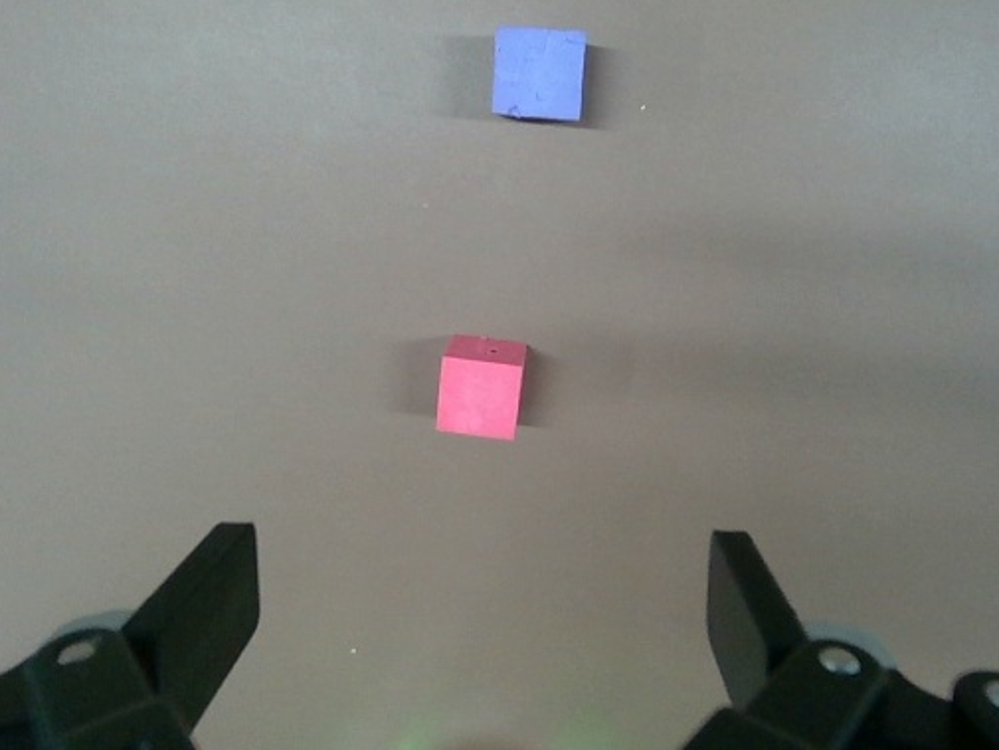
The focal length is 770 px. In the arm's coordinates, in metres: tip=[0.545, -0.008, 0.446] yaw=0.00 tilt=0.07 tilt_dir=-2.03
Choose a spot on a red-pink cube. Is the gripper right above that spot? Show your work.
Red-pink cube: pixel (479, 382)
Where the gripper would land: (538, 274)
Gap right in the image ≈ -0.044 m
Gap up in the image ≈ -0.073 m
Image right, in the arm's axes = (cos(yaw), sin(yaw)) = (cos(0.00), sin(0.00)) = (1.000, 0.000)
Image up, in the arm's axes = (-sin(yaw), cos(yaw)) = (0.000, 1.000)
Move = gap right × image right + gap up × image up = -0.044 × (1.000, 0.000) + (-0.073) × (0.000, 1.000) = (-0.044, -0.073) m
New position = tip + move = (0.545, -0.008) + (-0.044, -0.073) = (0.501, -0.081) m
Distance to move = √((-0.044)² + (-0.073)²) = 0.085 m
Lined up (within 0.02 m)? 0.085 ≥ 0.02, so no
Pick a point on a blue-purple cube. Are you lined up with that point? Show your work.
Blue-purple cube: pixel (537, 86)
Where the gripper would land: (538, 274)
Gap right in the image ≈ 0.003 m
Gap up in the image ≈ 0.140 m
Image right, in the arm's axes = (cos(yaw), sin(yaw)) = (cos(0.00), sin(0.00)) = (1.000, 0.000)
Image up, in the arm's axes = (-sin(yaw), cos(yaw)) = (0.000, 1.000)
Move = gap right × image right + gap up × image up = 0.003 × (1.000, 0.000) + 0.140 × (0.000, 1.000) = (0.003, 0.140) m
New position = tip + move = (0.545, -0.008) + (0.003, 0.140) = (0.548, 0.132) m
Distance to move = √(0.003² + 0.140²) = 0.140 m
Lined up (within 0.02 m)? 0.140 ≥ 0.02, so no
